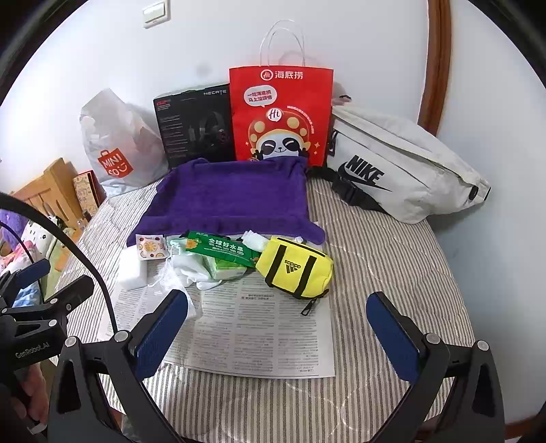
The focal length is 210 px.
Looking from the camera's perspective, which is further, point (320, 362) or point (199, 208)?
point (199, 208)

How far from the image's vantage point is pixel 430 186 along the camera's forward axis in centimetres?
31.1

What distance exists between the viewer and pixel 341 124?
0.42 meters

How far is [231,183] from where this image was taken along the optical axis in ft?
1.63

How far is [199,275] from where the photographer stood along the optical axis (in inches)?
11.58

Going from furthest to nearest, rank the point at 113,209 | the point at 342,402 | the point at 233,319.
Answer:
the point at 113,209 → the point at 233,319 → the point at 342,402

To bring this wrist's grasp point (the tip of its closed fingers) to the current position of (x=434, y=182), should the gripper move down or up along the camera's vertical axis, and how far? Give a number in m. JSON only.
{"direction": "up", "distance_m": 0.129}

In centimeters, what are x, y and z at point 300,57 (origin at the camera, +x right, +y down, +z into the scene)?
(5.8, -44.5, 39.8)

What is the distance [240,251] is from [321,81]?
391mm

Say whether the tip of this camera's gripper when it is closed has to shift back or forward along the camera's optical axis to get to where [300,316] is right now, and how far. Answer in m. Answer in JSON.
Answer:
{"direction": "forward", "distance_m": 0.147}

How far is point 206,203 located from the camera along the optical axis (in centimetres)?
44.9

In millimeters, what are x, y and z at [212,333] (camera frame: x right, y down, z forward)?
(-90, 141, 257)

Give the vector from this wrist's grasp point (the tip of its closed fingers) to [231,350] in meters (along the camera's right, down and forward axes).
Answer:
(-0.061, 0.120, 0.111)

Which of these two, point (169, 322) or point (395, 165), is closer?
point (169, 322)

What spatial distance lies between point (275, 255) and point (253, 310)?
89 millimetres

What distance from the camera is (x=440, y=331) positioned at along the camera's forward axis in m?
0.24

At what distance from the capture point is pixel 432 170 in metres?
0.30

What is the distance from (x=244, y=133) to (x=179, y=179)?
0.21 m

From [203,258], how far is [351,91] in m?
0.56

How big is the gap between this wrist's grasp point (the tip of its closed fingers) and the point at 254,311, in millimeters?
175

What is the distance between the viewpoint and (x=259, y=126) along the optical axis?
17.87 inches

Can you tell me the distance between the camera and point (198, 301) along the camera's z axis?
291 mm

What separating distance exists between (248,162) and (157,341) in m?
0.49

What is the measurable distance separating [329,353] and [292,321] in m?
0.07

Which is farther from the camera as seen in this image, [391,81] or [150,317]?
[391,81]

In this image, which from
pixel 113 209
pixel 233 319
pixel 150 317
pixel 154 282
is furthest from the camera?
pixel 113 209

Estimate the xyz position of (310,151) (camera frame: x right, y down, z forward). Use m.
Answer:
(0.082, -0.199, 0.490)
